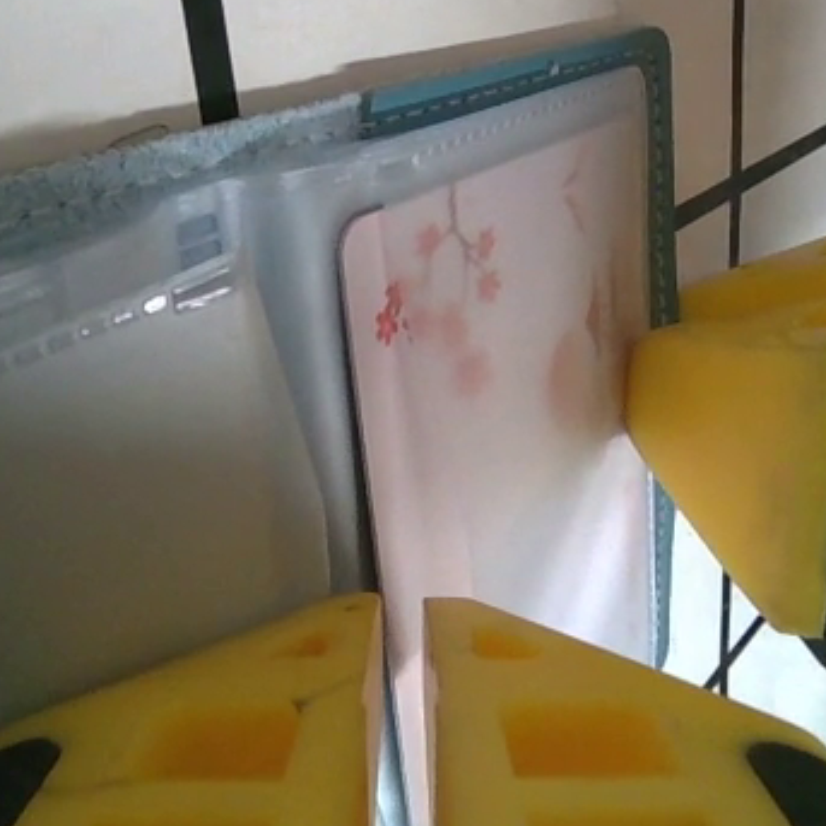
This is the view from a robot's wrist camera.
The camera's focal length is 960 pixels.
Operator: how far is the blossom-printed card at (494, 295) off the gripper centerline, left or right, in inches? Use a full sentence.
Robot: The lateral move that lines the hand up with the blossom-printed card at (494, 295) is 0.4 inches right.
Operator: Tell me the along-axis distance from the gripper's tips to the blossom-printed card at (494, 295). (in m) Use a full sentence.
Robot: Looking down the gripper's axis, the fingertips are behind the blossom-printed card at (494, 295) by 0.029 meters.
